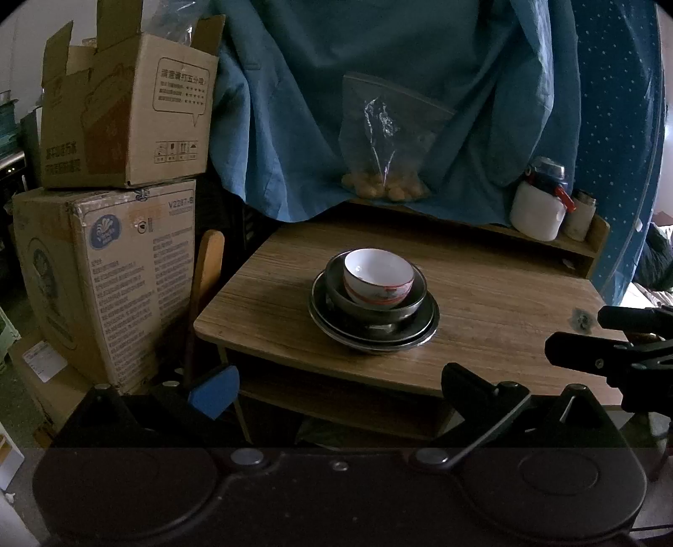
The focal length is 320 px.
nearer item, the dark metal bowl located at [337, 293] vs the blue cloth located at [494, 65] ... The dark metal bowl
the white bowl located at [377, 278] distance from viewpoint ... 0.357 metres
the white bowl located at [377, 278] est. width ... 0.081 metres
